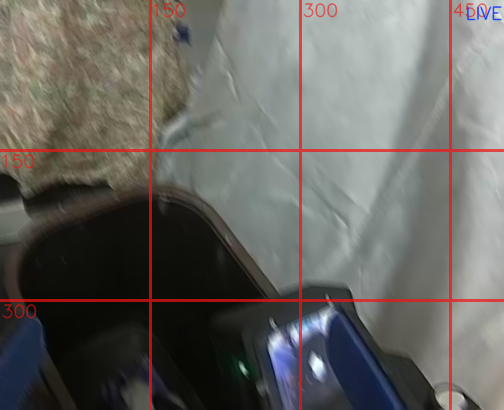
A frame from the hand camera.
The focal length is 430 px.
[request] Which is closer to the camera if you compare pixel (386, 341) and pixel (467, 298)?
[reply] pixel (467, 298)
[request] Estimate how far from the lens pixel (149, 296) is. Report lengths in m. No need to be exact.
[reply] 0.56 meters
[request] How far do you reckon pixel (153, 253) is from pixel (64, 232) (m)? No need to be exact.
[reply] 0.13 meters
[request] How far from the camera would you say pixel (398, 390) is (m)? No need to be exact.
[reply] 0.08 meters
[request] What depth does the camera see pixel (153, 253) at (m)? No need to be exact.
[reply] 0.48 meters
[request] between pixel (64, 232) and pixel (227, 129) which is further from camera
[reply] pixel (227, 129)
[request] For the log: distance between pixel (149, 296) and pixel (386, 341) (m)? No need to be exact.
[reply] 0.32 meters
